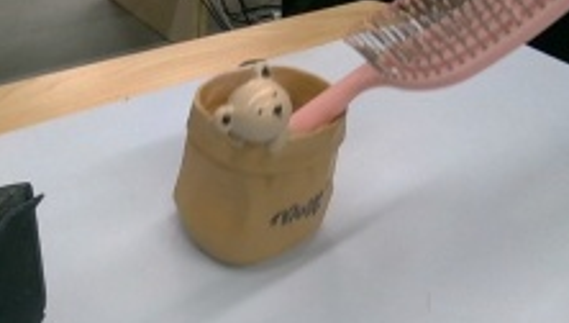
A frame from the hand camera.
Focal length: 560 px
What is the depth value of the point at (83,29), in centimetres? about 185.6 centimetres
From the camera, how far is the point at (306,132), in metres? about 0.270 metres
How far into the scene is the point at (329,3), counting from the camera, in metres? about 1.521 metres
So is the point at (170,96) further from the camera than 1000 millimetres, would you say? no
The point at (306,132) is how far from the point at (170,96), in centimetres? about 17.6 centimetres
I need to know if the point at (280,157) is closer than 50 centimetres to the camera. yes
